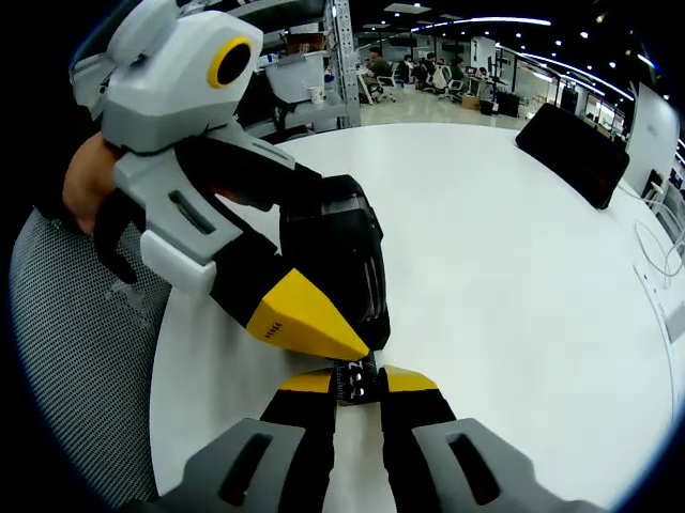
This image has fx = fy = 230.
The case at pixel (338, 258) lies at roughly 87mm from the camera.
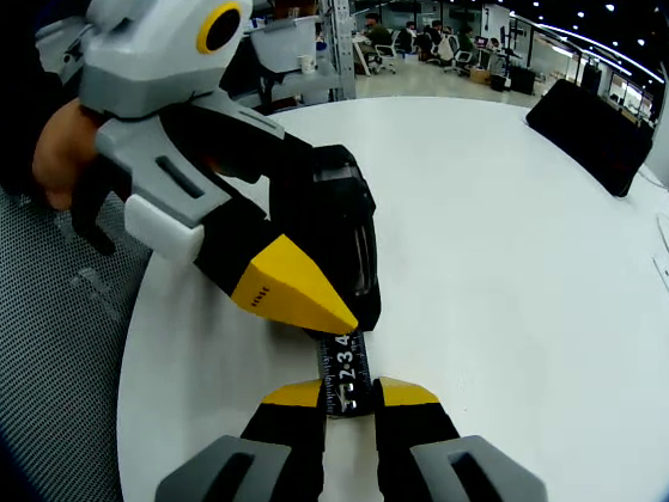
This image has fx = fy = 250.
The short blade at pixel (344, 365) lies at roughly 115mm from the camera.
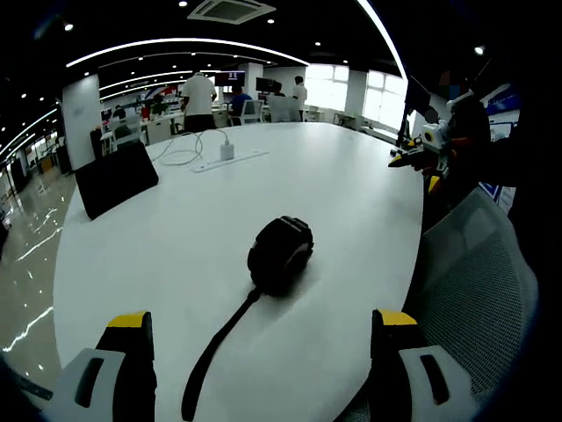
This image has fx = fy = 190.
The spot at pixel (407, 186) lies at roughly 582mm from the camera.
